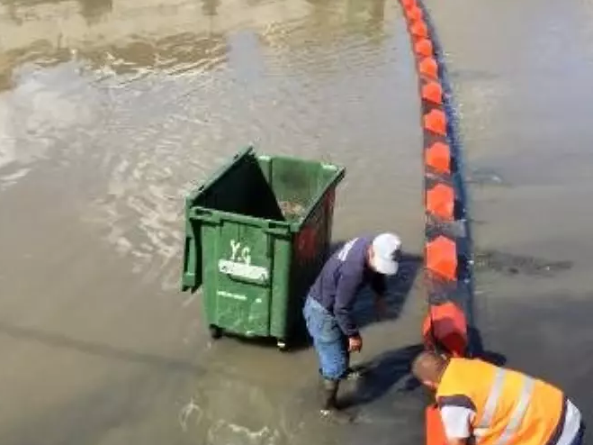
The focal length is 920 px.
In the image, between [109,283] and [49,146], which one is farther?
[49,146]

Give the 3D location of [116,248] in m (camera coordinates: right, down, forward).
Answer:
(-1.50, 0.21, 7.68)

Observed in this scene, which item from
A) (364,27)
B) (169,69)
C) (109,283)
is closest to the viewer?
(109,283)

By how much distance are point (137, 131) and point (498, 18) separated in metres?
7.61

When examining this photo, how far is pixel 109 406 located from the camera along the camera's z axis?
582cm

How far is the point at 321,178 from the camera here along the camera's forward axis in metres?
6.88

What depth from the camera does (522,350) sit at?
21.4ft

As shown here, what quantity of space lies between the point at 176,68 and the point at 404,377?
283 inches

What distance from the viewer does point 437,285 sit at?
23.4 ft

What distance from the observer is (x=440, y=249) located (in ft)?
24.4

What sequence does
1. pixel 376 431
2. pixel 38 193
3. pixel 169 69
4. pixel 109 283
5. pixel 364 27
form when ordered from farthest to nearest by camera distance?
1. pixel 364 27
2. pixel 169 69
3. pixel 38 193
4. pixel 109 283
5. pixel 376 431

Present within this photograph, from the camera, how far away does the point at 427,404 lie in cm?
596

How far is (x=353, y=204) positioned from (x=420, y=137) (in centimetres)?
190

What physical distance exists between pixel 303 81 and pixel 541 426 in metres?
8.00

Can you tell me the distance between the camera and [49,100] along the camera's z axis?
11.0 meters

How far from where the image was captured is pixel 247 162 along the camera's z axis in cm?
697

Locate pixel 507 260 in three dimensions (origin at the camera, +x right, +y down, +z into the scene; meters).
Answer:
(1.77, 0.32, 7.70)

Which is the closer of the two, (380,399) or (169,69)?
(380,399)

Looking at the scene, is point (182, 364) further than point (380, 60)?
No

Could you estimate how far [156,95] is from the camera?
37.0ft

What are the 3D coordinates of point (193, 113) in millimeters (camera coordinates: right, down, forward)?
(-1191, -1270, 10677)

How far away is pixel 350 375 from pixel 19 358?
7.42 ft

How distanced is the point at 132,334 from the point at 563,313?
3.22 metres
